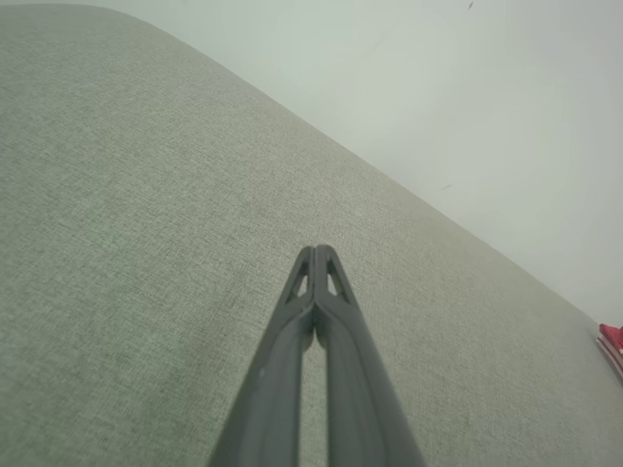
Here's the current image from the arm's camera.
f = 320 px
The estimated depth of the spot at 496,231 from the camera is 645 millimeters.
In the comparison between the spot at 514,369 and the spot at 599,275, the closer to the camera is the spot at 514,369.
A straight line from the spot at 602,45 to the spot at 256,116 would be 534 millimeters long.
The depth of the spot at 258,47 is 524 millimeters.
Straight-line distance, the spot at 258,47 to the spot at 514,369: 569 millimeters.
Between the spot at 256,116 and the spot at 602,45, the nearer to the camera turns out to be the spot at 256,116.
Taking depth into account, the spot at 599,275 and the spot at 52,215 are 927 millimeters apart.
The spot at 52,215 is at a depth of 151 millimeters.
